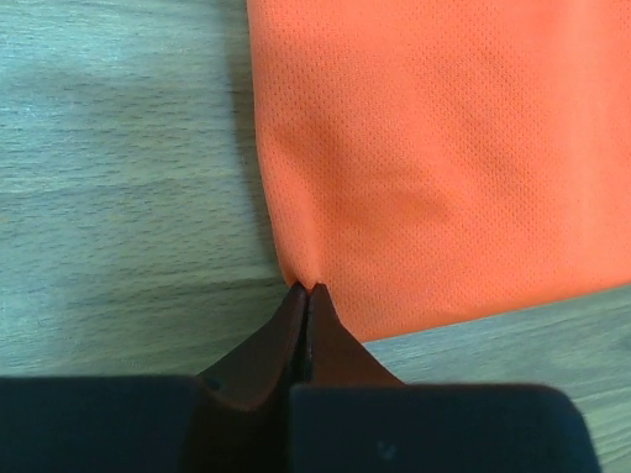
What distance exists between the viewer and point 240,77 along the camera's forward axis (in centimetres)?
13.3

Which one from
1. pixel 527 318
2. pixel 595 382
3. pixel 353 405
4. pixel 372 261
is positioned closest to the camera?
pixel 353 405

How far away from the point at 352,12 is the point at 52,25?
0.074 m

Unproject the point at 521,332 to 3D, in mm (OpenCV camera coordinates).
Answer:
(80, 37, 185)

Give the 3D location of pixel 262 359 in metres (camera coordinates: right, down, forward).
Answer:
(-0.010, 0.022, 0.088)

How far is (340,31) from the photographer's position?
0.415 ft

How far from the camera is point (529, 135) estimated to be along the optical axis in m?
0.147

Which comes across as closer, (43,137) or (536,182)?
(43,137)

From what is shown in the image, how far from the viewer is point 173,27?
0.125 meters

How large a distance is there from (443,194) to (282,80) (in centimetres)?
5.8

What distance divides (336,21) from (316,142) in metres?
0.032

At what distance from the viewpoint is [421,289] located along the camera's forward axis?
15.2 centimetres

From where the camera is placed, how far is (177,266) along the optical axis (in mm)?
140

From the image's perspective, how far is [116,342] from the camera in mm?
140

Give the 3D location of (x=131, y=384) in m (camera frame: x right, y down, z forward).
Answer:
(-0.013, 0.010, 0.034)

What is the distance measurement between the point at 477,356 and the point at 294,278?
8.3cm

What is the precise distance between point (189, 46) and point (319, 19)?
3.5 cm

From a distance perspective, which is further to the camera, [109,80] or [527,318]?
[527,318]

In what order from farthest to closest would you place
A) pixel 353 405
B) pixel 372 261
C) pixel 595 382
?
pixel 595 382, pixel 372 261, pixel 353 405

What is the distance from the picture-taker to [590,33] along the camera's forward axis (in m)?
0.147

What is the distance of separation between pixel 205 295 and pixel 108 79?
0.064m

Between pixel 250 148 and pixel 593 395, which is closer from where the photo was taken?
pixel 250 148

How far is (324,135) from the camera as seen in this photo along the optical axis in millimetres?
133
